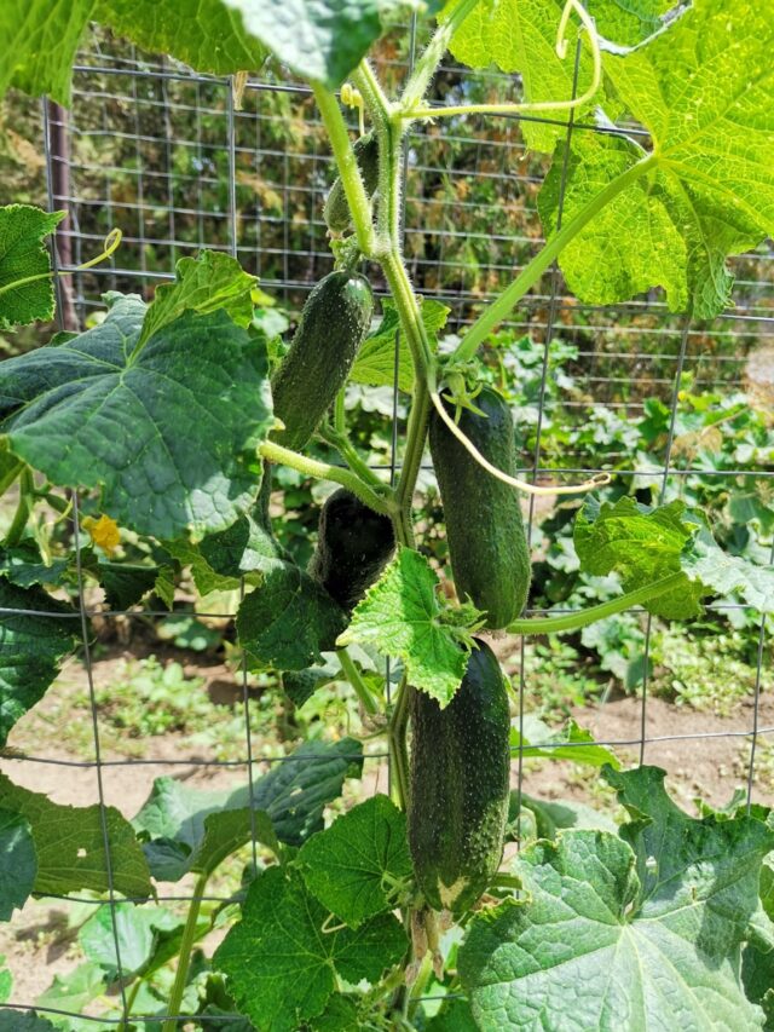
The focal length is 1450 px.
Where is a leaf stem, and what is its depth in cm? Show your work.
Pixel: (544, 260)
Edge pixels: (455, 359), (651, 154)
Apparent span = √((651 − 455)² + (359 − 154)²) = 284 px
Physical span ≈ 12.5 cm
Depth = focal length × physical span ÷ apparent span = 1450 × 12.5 ÷ 284 = 63.8 cm
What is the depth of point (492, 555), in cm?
61.6
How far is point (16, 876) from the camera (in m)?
0.66
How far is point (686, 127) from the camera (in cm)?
64.4
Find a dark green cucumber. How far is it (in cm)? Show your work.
Pixel: (460, 784)
Edge pixels: (448, 907), (477, 639)
Apparent span = √((477 − 448)² + (907 − 639)²) = 270 px
Physical span ≈ 11.7 cm
Depth = focal length × physical span ÷ apparent span = 1450 × 11.7 ÷ 270 = 62.8 cm
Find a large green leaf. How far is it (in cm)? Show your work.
Pixel: (298, 952)
Edge pixels: (213, 964), (404, 938)
Apparent span = √((404 − 213)² + (964 − 938)²) = 193 px
Physical span ≈ 8.9 cm
Depth = focal length × physical span ÷ apparent span = 1450 × 8.9 ÷ 193 = 66.9 cm
